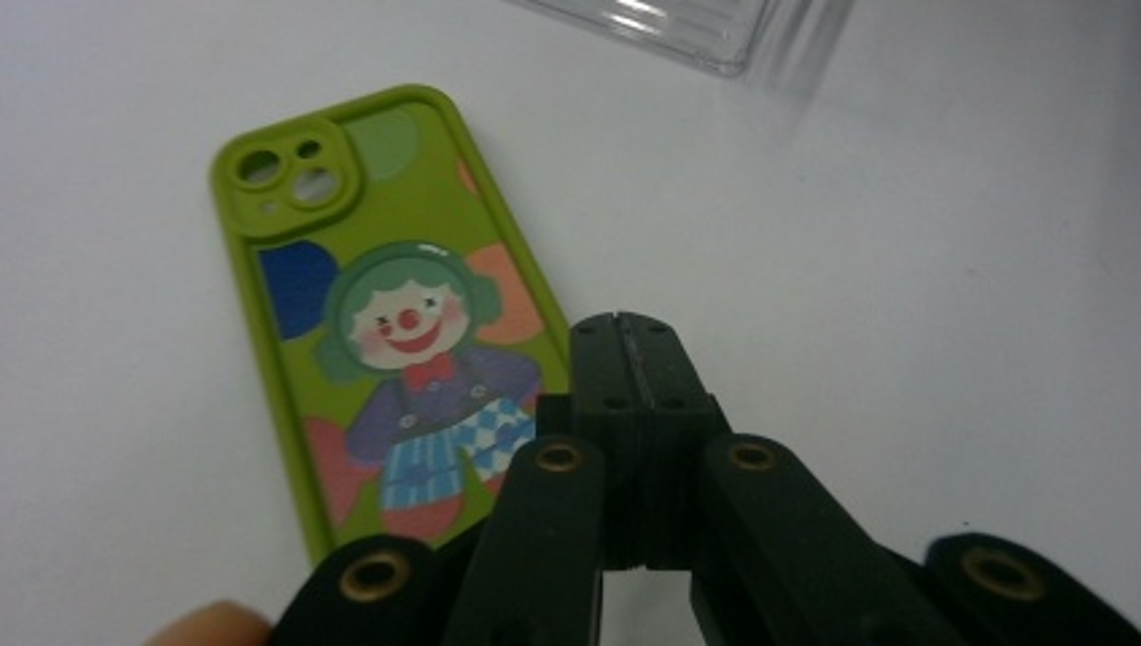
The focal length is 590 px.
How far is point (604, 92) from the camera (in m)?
0.207
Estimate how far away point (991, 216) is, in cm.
18.7
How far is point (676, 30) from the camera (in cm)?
21.9
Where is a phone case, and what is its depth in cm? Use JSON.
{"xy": [405, 316], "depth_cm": 15.4}
